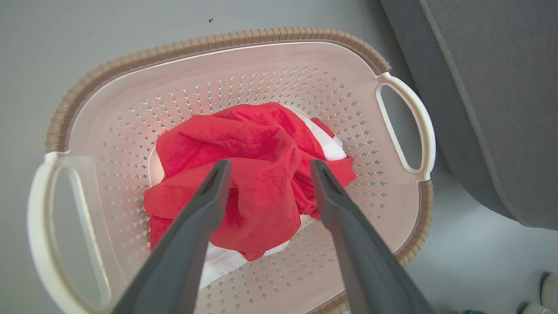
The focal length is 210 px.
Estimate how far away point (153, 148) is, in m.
0.257
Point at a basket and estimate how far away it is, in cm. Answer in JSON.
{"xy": [311, 69], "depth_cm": 24.4}
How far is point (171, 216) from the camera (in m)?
0.203
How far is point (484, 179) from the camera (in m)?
0.297
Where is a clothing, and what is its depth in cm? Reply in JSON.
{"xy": [256, 135], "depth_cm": 21.6}
